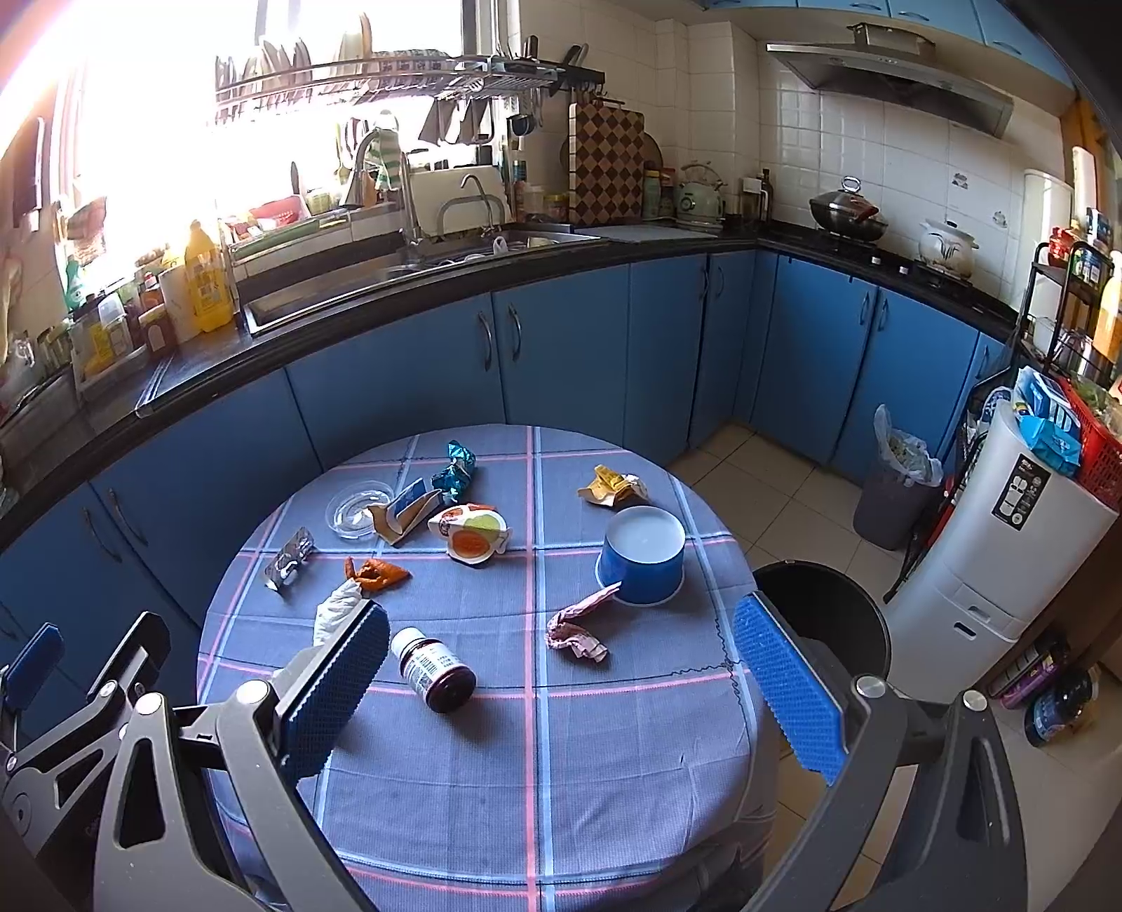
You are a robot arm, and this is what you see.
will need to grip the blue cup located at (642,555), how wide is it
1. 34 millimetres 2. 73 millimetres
2
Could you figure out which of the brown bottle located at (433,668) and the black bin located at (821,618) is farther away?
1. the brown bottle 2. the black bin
2
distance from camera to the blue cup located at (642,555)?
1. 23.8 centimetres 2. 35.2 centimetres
2
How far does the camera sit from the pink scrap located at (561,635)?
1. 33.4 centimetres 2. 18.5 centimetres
1
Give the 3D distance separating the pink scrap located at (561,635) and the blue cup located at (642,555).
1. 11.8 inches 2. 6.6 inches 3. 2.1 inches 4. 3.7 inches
4
